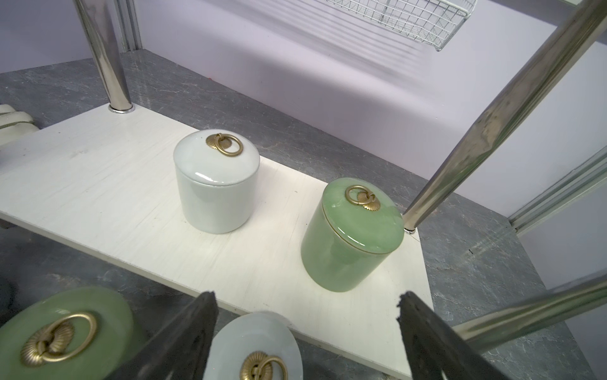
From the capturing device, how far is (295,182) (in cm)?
32.4

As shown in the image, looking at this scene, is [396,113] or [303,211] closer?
[303,211]

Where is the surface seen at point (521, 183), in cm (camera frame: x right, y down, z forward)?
(54.8, -0.4, 53.8)

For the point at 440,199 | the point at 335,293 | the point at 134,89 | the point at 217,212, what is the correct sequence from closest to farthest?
the point at 217,212 < the point at 335,293 < the point at 440,199 < the point at 134,89

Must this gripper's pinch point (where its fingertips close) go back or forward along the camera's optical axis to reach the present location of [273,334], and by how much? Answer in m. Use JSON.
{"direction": "forward", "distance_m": 0.073}

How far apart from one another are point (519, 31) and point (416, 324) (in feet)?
1.899

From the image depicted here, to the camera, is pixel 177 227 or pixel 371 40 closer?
pixel 177 227

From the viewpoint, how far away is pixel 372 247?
17.2 centimetres

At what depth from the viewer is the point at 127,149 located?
0.272 m

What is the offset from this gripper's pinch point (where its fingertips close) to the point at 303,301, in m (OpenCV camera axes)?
(-0.003, 0.057, 0.115)

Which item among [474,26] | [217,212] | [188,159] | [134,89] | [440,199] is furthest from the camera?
[134,89]

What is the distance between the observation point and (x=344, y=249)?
0.178 metres

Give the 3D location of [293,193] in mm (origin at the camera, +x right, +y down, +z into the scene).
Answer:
(-16, 12, 307)

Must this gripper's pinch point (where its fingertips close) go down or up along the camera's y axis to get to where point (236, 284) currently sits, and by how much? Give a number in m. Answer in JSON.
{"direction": "down", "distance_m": 0.038}

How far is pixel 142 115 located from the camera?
32.5 centimetres

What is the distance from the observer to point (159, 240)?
0.689ft

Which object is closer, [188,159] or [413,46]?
[188,159]

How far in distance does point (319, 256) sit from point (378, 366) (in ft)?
0.350

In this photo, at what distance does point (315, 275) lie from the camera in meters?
0.221

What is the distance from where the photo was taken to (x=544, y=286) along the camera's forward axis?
0.430 meters

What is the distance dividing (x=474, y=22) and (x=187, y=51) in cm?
67.9

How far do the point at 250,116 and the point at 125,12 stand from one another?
414 millimetres

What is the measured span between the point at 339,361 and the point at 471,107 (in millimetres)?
539

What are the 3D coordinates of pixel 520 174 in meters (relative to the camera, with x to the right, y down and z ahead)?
(0.536, -0.023, 0.528)

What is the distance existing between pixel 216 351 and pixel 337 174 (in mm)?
383

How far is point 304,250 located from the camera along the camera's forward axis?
0.227 m

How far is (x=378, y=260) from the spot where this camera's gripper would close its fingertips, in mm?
109
